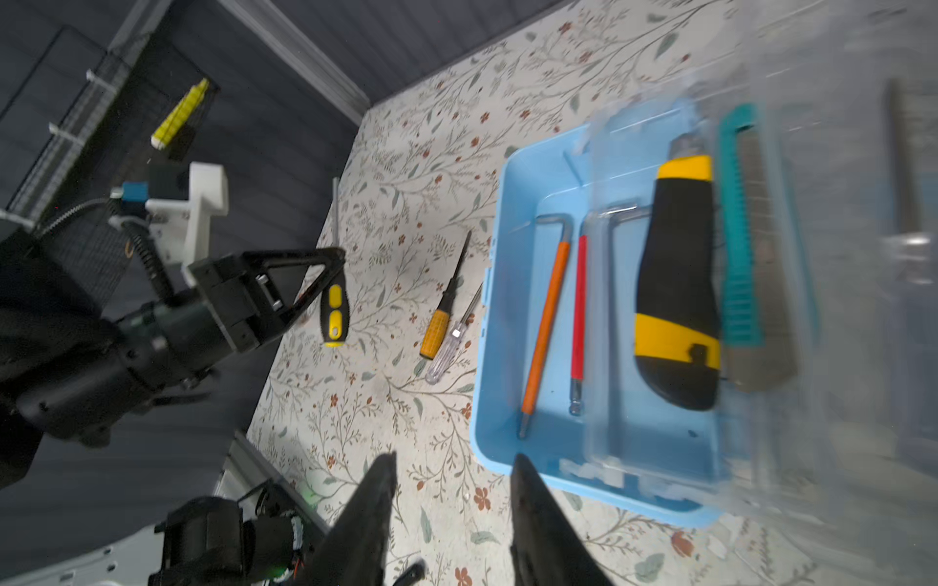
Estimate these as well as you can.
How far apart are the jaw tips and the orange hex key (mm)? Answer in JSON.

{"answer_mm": 302}

